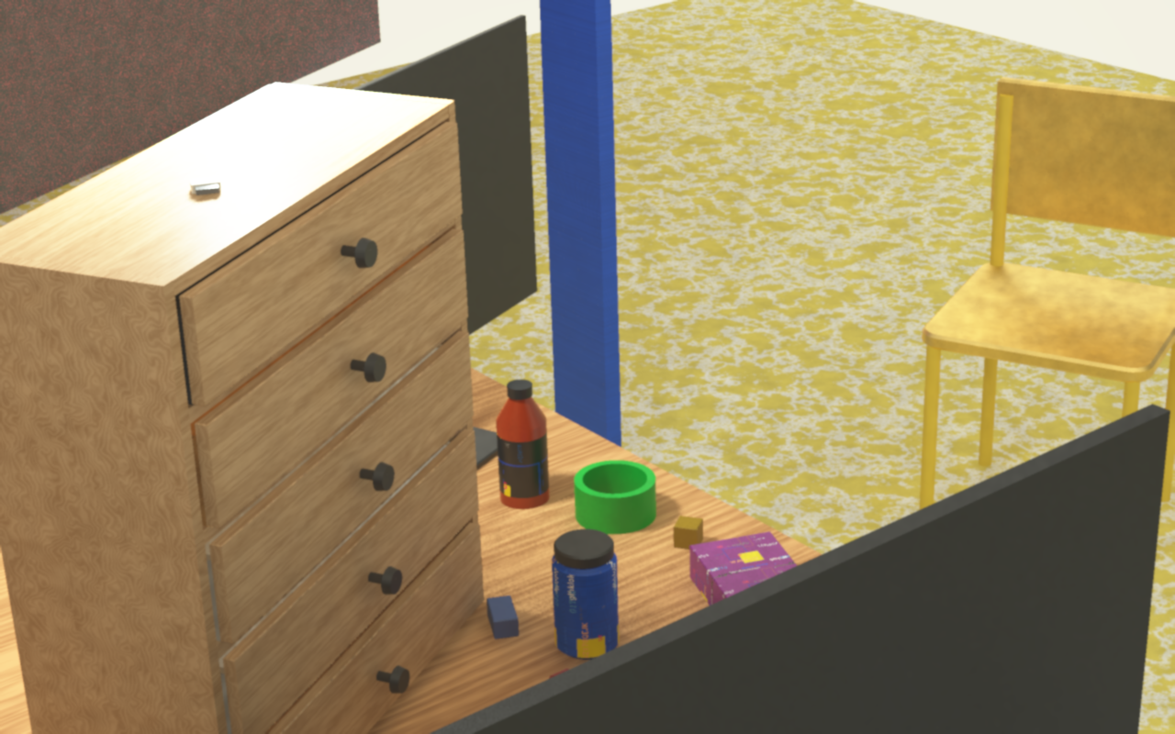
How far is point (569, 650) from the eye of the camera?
2116mm

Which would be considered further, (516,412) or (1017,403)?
(1017,403)

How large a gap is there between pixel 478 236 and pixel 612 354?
142.5 cm

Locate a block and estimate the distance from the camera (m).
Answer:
(502, 617), 2.159 m

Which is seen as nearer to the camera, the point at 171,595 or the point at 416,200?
the point at 171,595

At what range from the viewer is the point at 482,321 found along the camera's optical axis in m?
2.617

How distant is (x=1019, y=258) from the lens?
17.899ft

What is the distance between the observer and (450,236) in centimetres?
201.4

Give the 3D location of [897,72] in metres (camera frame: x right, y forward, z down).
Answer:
(1.073, 7.071, -1.022)

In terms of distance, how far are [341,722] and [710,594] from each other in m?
0.462

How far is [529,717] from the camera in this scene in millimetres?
1462

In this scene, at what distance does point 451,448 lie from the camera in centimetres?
208.5

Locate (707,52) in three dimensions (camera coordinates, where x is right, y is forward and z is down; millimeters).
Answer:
(432, 7359, -1133)

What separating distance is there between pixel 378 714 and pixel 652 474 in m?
0.525

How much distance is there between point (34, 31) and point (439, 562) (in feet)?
14.205

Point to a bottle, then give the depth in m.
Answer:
[522,449], 2.391 m

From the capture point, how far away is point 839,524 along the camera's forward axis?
4154mm

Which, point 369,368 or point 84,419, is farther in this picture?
point 369,368

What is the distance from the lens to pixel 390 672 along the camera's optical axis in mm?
2016
